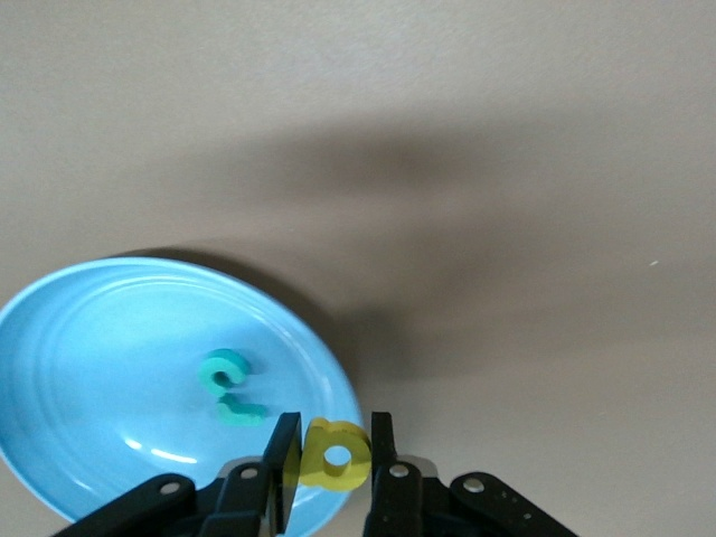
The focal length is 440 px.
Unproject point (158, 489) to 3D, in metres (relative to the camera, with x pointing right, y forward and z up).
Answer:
(-0.051, 0.107, -0.054)

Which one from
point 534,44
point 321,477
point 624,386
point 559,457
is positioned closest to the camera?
point 321,477

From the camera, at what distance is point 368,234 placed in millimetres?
206

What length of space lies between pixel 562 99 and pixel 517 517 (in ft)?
0.527

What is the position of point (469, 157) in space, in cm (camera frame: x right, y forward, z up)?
(4.8, 19.1, 5.1)

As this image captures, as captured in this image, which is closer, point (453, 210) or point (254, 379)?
point (453, 210)

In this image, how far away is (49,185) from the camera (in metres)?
0.202

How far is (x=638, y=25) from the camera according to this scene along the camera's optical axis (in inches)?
6.65

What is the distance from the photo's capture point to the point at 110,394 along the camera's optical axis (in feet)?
0.798

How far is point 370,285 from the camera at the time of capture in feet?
0.708

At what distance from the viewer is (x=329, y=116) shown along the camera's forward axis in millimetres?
187

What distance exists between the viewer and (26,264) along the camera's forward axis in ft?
0.716

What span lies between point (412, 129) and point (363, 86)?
0.027 metres

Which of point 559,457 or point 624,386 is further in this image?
point 559,457

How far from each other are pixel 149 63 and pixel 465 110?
0.135 meters

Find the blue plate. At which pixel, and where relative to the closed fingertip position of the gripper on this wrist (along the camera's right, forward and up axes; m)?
(102, 336), offset (-0.127, 0.064, 0.029)

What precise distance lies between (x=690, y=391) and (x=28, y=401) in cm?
36.2

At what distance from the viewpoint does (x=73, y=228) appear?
21.0cm
